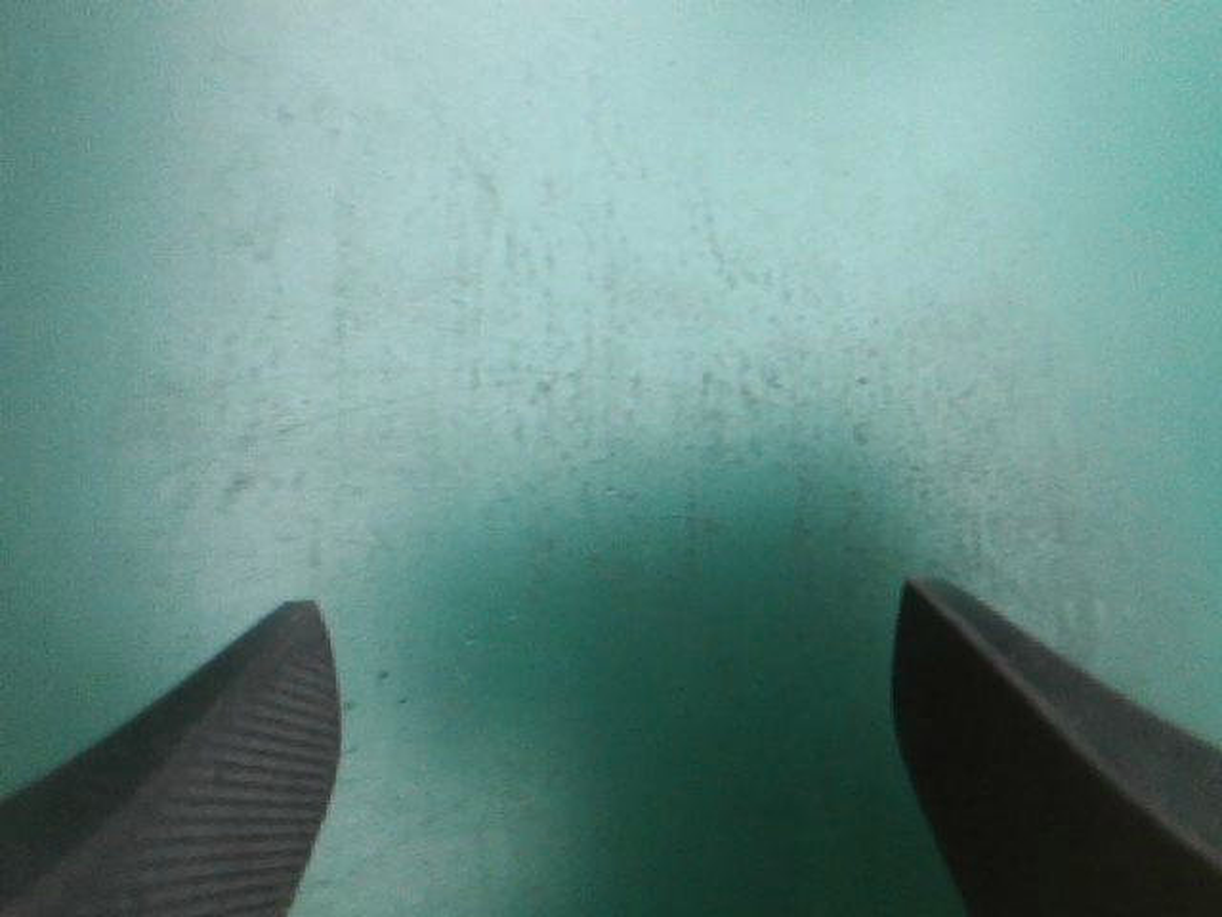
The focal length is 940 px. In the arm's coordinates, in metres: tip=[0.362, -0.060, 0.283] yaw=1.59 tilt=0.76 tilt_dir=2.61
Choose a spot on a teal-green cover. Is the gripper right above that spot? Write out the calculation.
Teal-green cover: at (613, 344)
Where the gripper would land: (317, 672)
Gap right in the picture ≈ 0.105 m
Gap up in the picture ≈ 0.122 m
Picture right, in the arm's axes = (cos(yaw), sin(yaw)) = (cos(1.59), sin(1.59)) = (-0.019, 1.000)
Picture up, in the arm's axes = (-sin(yaw), cos(yaw)) = (-1.000, -0.019)
Move = gap right × picture right + gap up × picture up = 0.105 × (-0.019, 1.000) + 0.122 × (-1.000, -0.019) = (-0.124, 0.103) m
New position = tip + move = (0.362, -0.060) + (-0.124, 0.103) = (0.238, 0.043) m
Length of the move = √((-0.124)² + 0.103²) = 0.161 m
Lined up (within 0.02 m)? 0.161 ≥ 0.02, so no
